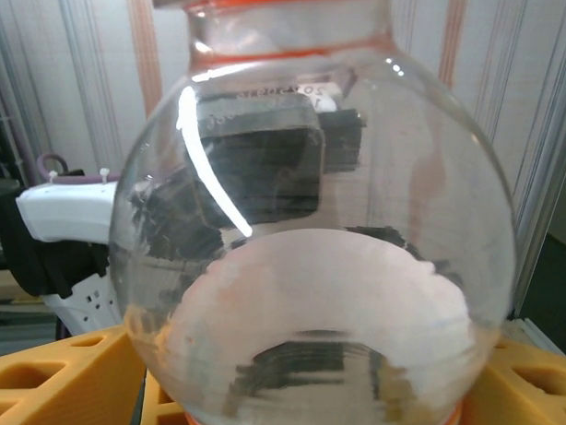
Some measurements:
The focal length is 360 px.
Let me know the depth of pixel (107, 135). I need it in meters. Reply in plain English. Pixel (107, 135) appears at a camera distance of 0.655 m.
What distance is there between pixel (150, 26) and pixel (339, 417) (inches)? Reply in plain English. The real-world distance between pixel (150, 26) and pixel (339, 417) is approximately 26.1 in.
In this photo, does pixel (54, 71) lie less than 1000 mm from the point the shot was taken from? yep
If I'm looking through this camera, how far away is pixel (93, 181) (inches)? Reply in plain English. The estimated depth of pixel (93, 181) from the camera is 13.8 in.
